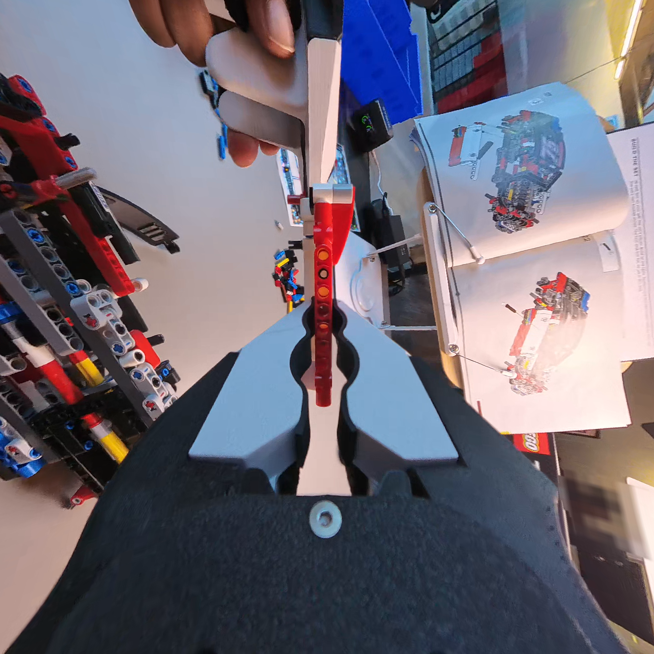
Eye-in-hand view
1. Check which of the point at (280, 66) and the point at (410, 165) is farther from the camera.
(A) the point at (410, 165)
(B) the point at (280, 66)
(A)
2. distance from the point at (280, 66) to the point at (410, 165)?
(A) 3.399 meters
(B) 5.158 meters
(A)
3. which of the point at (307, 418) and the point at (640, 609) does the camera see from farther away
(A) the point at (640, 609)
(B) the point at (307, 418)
(A)
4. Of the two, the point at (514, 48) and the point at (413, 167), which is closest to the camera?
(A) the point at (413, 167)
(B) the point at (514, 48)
(A)
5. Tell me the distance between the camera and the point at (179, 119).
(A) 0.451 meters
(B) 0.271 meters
(B)
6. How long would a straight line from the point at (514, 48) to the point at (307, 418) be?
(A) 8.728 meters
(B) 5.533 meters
(B)
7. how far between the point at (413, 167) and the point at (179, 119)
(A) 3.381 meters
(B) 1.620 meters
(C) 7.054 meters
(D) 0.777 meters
(A)
